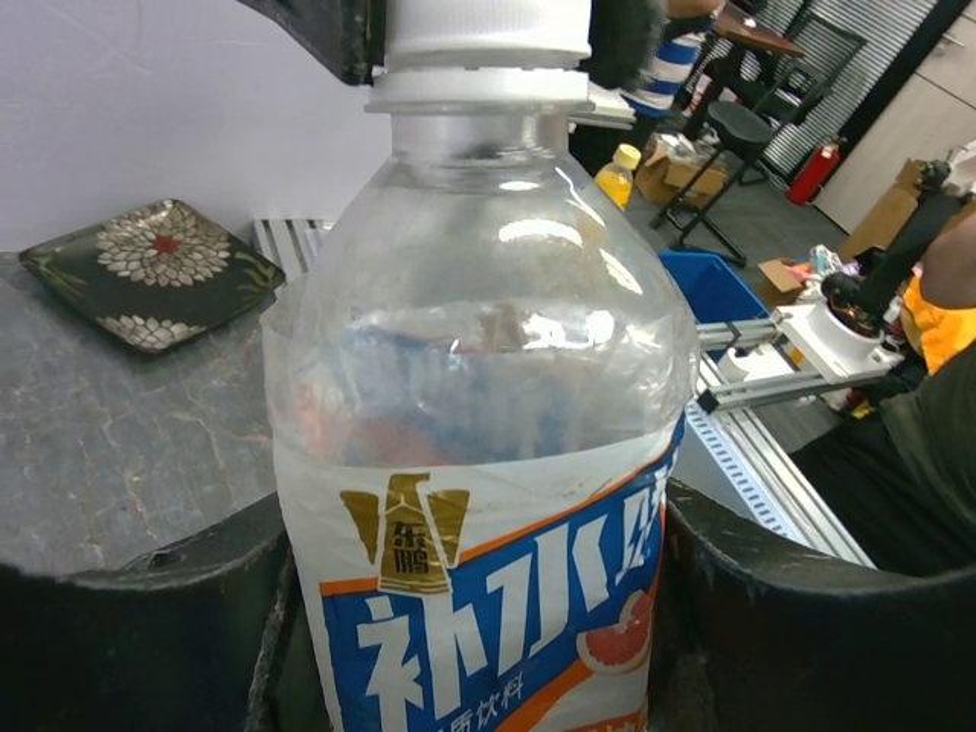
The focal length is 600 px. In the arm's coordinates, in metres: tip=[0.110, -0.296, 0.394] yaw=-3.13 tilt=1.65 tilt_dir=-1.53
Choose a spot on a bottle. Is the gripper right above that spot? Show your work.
Bottle: at (482, 346)
Spot straight below the gripper: (490, 442)
Offset right in the picture ≈ -0.019 m
Offset up in the picture ≈ -0.042 m, ignoring height (the point only appears above the landing spot because of the viewpoint)
Picture right, in the arm's axes = (cos(yaw), sin(yaw)) = (cos(-3.13), sin(-3.13)) = (-1.000, -0.012)
Picture up, in the arm's axes = (-sin(yaw), cos(yaw)) = (0.012, -1.000)
Move = offset right × picture right + offset up × picture up = -0.019 × (-1.000, -0.012) + (-0.042) × (0.012, -1.000) = (0.018, 0.042) m
New position = tip + move = (0.110, -0.296) + (0.018, 0.042) = (0.128, -0.254) m
Length of the move = √(0.018² + 0.042²) = 0.046 m
Lined up (within 0.02 m)? 0.046 ≥ 0.02, so no
